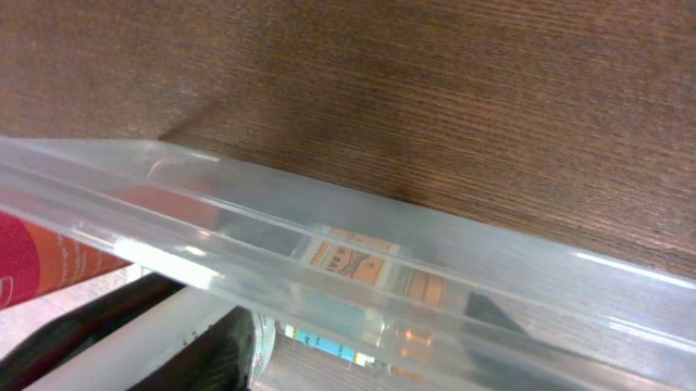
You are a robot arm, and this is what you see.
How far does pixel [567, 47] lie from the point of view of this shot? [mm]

roughly 115 mm

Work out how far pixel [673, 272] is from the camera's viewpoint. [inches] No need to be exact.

roughly 5 in

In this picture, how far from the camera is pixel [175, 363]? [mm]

roughly 63 mm

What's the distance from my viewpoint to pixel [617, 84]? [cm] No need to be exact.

roughly 11 cm

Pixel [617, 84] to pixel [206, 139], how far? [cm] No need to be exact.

roughly 16 cm

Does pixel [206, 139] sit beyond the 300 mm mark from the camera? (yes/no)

no

